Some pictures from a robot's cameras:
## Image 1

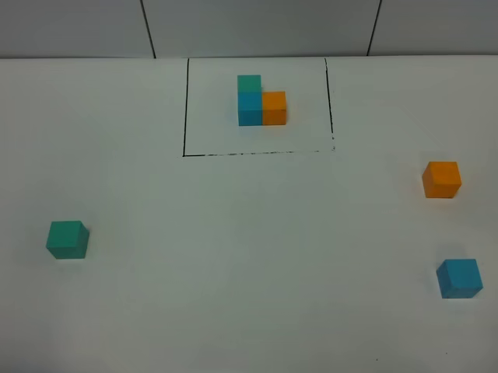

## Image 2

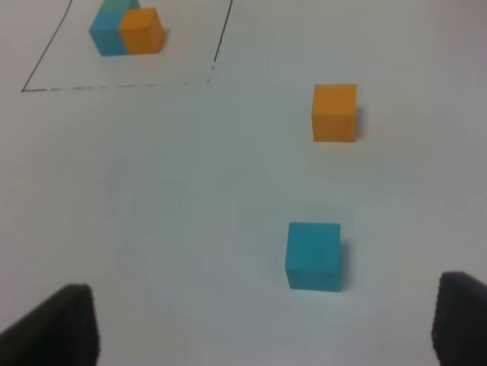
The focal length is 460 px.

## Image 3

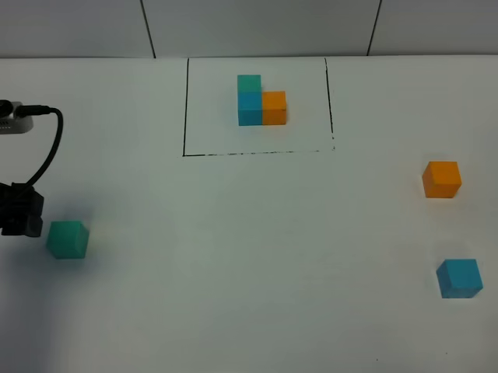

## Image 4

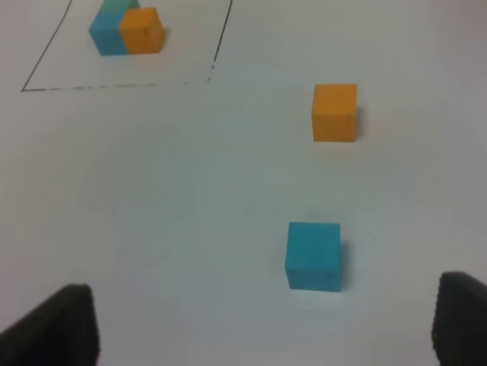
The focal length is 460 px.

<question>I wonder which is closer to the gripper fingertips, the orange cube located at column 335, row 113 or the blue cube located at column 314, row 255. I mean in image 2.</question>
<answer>The blue cube</answer>
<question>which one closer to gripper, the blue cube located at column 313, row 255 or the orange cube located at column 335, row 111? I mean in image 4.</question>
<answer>The blue cube</answer>
